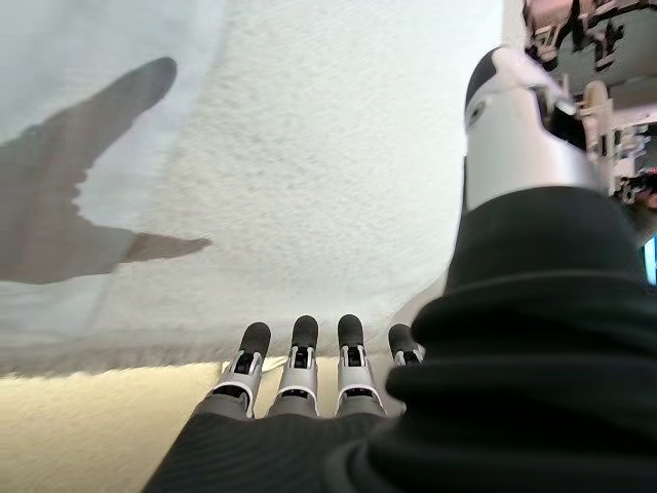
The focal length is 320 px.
Checking: how far is the spot at column 627, row 147 from my camera right now? Measure in millimeters. No need to be exact. Number only. 1497
Checking: how far is the spot at column 110, row 45 from my camera right now? Measure in millimeters. No need to be exact. Number only. 125
Checking: how far is the spot at column 148, row 99 from my camera right now? Measure in millimeters. No need to be exact. Number only. 142
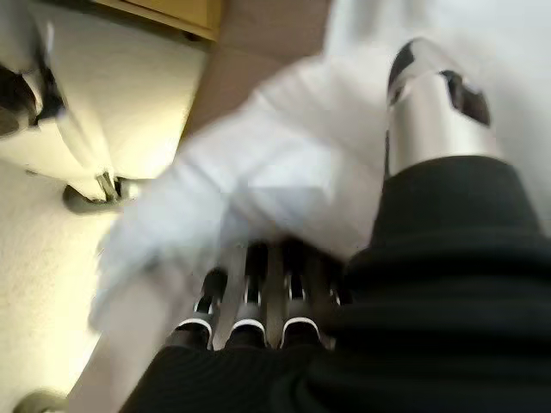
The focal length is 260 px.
Checking: how far is the spot at column 139, row 26 from my camera right now? Measure in millimeters. No need to be exact. Number only. 533
Checking: how far is the spot at column 111, row 134 from my camera right now? Measure in millimeters. No need to be exact. Number only. 470
Checking: how far is the spot at column 41, row 188 from my camera right now? Measure in millimeters. No need to be exact. Number only. 419
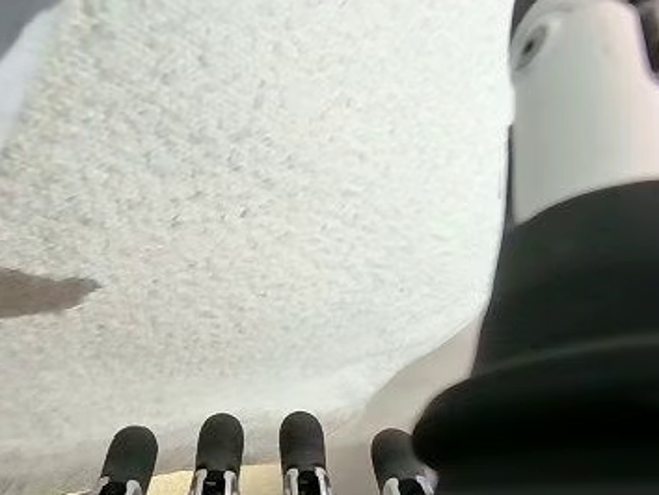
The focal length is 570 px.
Checking: how far is the spot at column 447, row 339 from my camera right now? Measure in millimeters. No need to be exact. Number only. 467
Checking: how far is the spot at column 97, row 280 from my camera right now? Measure in millimeters. No need to be exact. Number only. 177
Checking: how far is the spot at column 496, row 168 from my camera right now? Measure in millimeters. No need to be exact. Number only. 343
